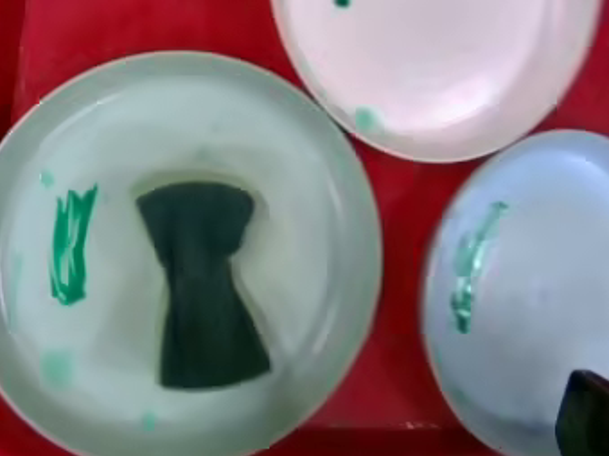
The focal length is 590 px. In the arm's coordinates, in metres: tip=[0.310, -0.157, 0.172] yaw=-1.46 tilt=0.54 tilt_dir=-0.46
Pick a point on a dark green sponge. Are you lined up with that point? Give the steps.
Dark green sponge: at (202, 306)
Where the gripper would land: (147, 269)
Error right in the picture ≈ 0.020 m
Error up in the picture ≈ -0.013 m
Picture right, in the arm's axes = (cos(yaw), sin(yaw)) = (cos(-1.46), sin(-1.46)) = (0.111, -0.994)
Picture up, in the arm's axes = (-sin(yaw), cos(yaw)) = (0.994, 0.111)
Move = error right · picture right + error up · picture up = 0.020 · (0.111, -0.994) + (-0.013) · (0.994, 0.111) = (-0.011, -0.021) m
New position = tip + move = (0.310, -0.157) + (-0.011, -0.021) = (0.299, -0.178) m
Distance to move = √((-0.011)² + (-0.021)²) = 0.024 m
Lined up (within 0.02 m)? 0.024 ≥ 0.02, so no
